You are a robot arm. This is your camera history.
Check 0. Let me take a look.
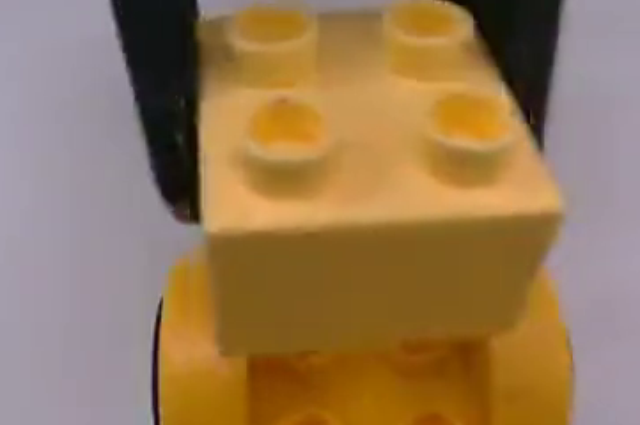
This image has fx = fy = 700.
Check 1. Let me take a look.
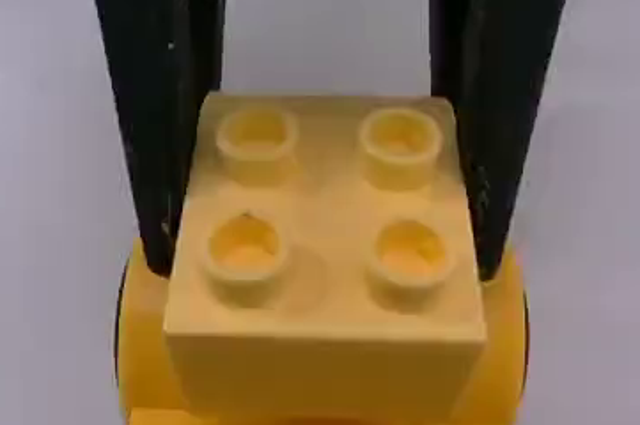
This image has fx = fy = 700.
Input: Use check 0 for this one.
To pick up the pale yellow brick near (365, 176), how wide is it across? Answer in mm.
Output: 32 mm.
